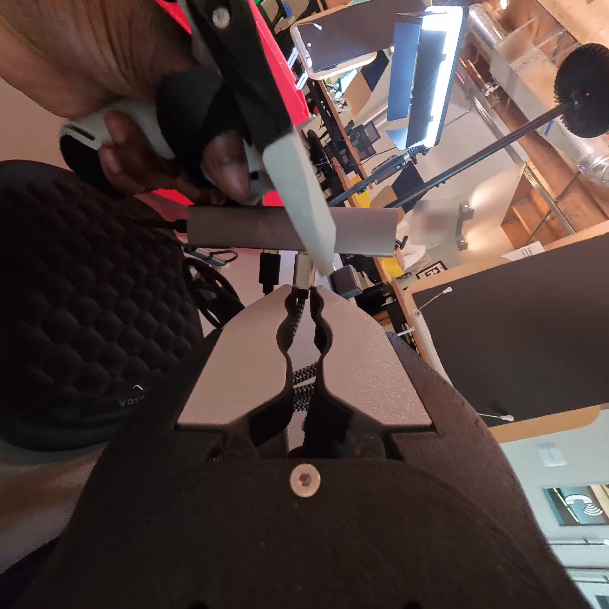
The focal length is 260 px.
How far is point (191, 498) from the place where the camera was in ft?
0.155

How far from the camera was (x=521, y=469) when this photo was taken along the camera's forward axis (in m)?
3.569

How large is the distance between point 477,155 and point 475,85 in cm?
373.2

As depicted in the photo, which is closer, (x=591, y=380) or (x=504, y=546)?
(x=504, y=546)

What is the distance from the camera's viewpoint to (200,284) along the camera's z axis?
0.154 metres

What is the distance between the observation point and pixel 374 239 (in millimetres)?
119

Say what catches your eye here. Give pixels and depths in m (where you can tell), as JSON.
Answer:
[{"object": "black plug", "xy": [270, 267], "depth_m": 0.136}, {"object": "braided cable", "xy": [298, 316]}, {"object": "hub", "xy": [230, 230], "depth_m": 0.117}, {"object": "black quilted case", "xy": [82, 296], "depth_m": 0.154}, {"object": "silver usb-c plug", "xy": [303, 273], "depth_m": 0.125}]

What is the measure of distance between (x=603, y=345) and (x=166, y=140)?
0.707 metres

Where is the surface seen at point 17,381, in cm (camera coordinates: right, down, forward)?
(-13.6, 3.6, 12.1)

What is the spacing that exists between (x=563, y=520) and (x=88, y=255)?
5.461 meters

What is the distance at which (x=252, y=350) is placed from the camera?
0.086 meters

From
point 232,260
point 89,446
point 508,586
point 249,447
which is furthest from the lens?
point 232,260

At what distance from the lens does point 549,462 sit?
3449 millimetres

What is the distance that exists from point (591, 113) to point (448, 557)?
6.630 feet

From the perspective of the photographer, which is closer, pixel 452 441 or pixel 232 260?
pixel 452 441

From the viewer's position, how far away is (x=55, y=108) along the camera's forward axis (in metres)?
0.114

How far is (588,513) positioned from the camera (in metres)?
3.205

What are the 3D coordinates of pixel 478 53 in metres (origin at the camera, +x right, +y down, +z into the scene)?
(2.530, -3.651, 3.716)
